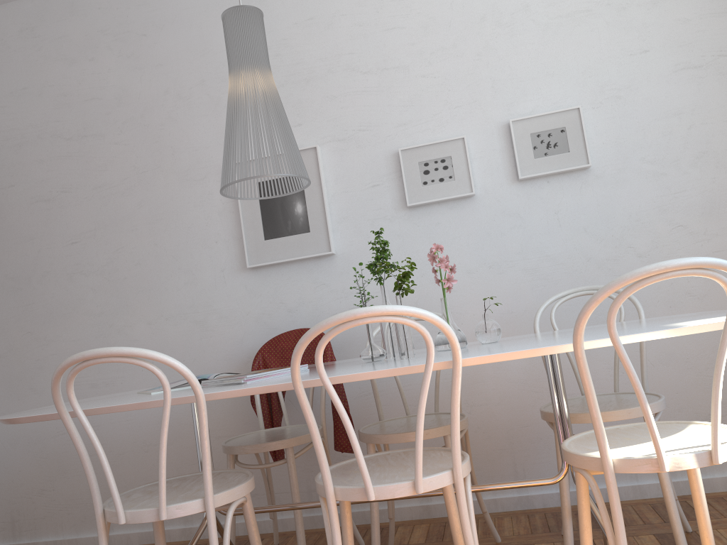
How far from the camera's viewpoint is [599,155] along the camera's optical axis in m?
2.78

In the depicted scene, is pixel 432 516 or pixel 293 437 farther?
pixel 432 516

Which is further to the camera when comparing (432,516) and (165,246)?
(165,246)

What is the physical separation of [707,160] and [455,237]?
3.66ft

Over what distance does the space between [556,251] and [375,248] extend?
1136mm

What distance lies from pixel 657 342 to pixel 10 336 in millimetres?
3172

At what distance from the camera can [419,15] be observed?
297 cm

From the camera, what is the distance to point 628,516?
8.12 ft

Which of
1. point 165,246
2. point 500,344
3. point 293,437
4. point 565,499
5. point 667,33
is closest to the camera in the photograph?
point 500,344

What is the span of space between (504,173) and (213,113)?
1.46m

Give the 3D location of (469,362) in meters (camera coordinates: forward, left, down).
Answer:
(1.48, -0.25, 0.19)

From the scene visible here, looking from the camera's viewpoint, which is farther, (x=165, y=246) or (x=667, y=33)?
(x=165, y=246)

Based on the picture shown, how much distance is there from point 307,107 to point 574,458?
216 cm

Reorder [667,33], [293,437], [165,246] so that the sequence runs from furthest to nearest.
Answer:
[165,246] → [667,33] → [293,437]

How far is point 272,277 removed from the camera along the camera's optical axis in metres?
3.04

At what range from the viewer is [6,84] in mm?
3381

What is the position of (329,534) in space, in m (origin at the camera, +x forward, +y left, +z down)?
(1.50, 0.08, 0.60)

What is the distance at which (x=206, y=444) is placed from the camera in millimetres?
1554

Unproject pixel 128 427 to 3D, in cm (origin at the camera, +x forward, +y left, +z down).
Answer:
(315, 118, 72)

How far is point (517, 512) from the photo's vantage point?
2.74m

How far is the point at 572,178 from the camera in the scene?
2801mm

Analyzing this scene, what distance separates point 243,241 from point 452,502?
1.74 m

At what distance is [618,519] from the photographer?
1351 mm
